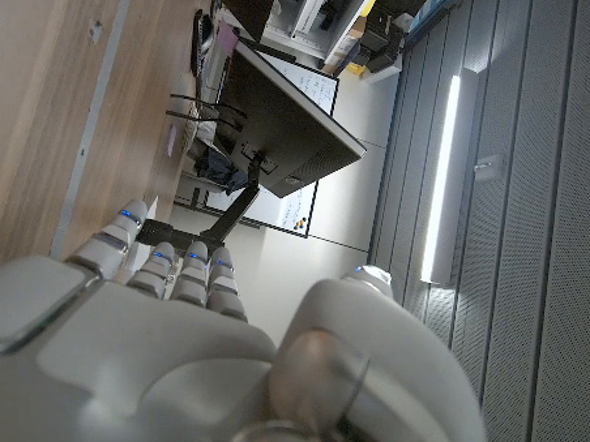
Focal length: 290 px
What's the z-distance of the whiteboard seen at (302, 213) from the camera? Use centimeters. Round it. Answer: 213 cm
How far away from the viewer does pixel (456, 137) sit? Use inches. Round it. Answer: 77 in
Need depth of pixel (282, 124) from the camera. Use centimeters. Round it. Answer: 74 cm
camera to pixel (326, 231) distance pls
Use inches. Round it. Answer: 96 in
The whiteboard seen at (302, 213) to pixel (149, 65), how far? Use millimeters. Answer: 1811 mm
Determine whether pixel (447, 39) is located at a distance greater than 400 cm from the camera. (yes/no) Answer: no
